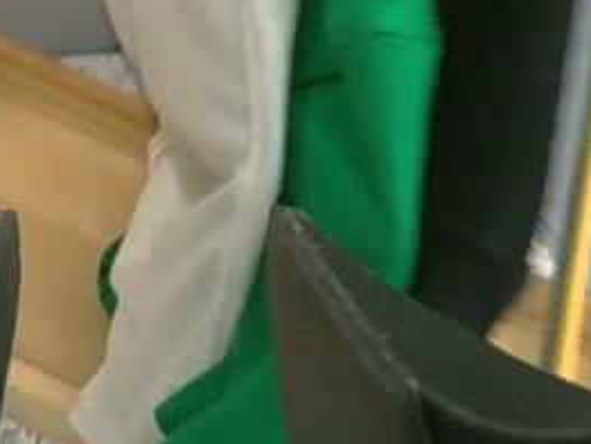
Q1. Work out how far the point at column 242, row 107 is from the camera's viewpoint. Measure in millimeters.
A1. 271 millimeters

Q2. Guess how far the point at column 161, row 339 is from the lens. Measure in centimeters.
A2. 33.0 centimeters

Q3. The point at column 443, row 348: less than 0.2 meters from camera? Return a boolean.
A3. true

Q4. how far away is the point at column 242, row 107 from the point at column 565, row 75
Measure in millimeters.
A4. 110 millimeters

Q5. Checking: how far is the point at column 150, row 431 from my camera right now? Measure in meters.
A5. 0.314 meters

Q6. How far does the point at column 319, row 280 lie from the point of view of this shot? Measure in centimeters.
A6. 11.1 centimeters

